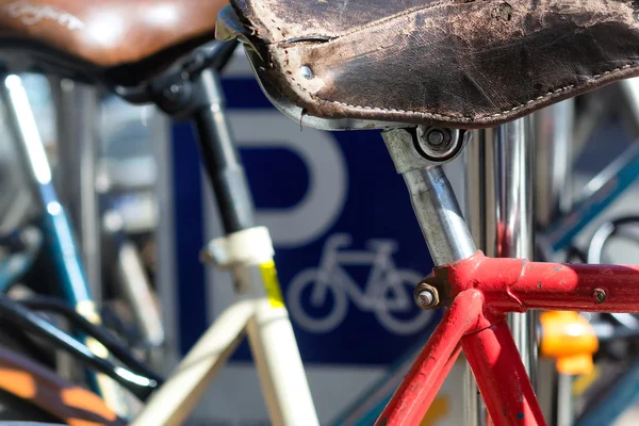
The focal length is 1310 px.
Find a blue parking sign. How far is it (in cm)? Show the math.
Position in the image: (312, 233)
Endpoints: (184, 125), (412, 346)
Apparent size = √((412 − 184)² + (346 − 125)²) = 318 px
Physical size ≈ 48.0 cm
Distance from the camera = focal length × physical size ÷ apparent size = 1310 × 48.0 ÷ 318 = 197.7 cm
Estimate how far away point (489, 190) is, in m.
1.286
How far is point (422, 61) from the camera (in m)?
1.098
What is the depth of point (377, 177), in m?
1.954
